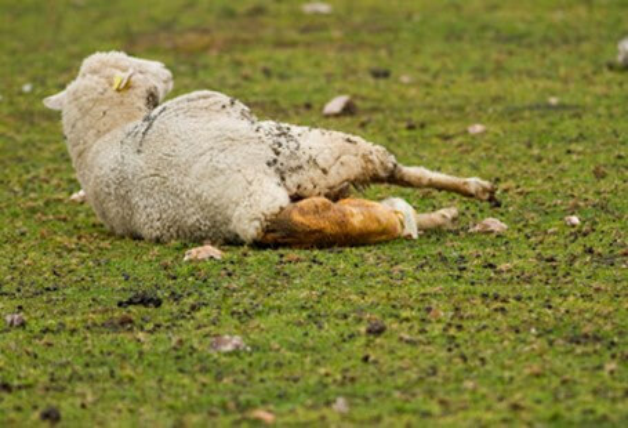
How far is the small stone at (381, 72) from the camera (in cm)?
2001.6
